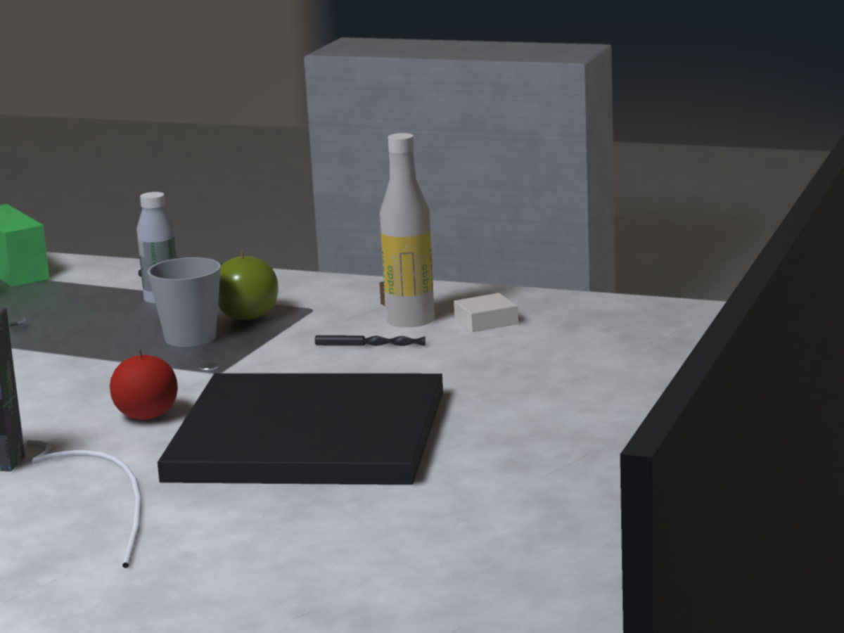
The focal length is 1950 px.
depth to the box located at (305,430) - 2.02 m.
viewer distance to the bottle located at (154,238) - 2.48 m.
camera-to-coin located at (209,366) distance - 2.27 m.
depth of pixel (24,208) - 6.43 m.
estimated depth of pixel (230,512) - 1.89 m.
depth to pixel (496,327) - 2.35 m.
